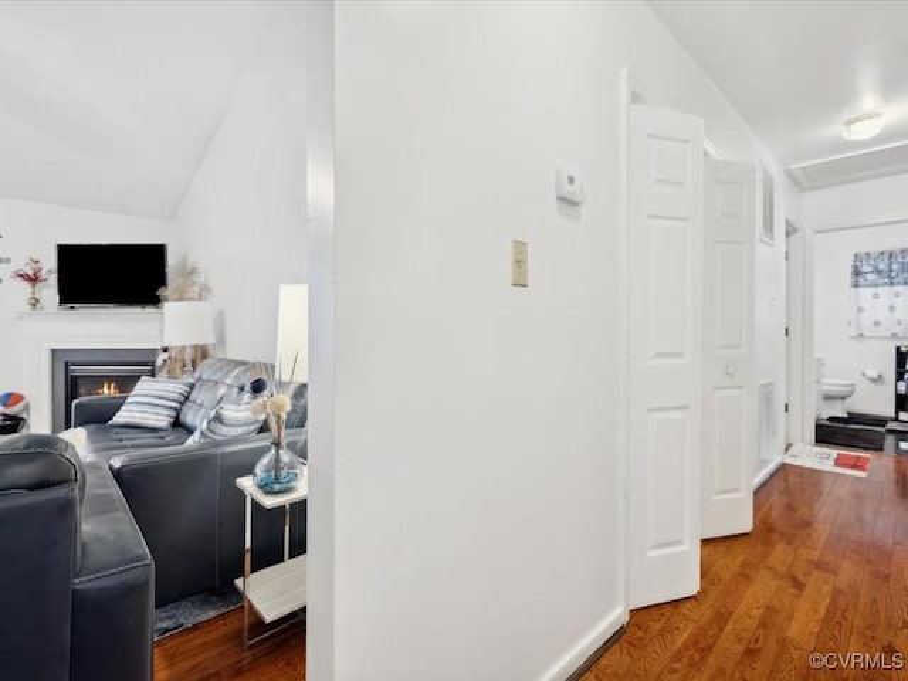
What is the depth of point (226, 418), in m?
2.312
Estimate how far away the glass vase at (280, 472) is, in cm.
170.1
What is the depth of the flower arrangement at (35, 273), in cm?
439.8
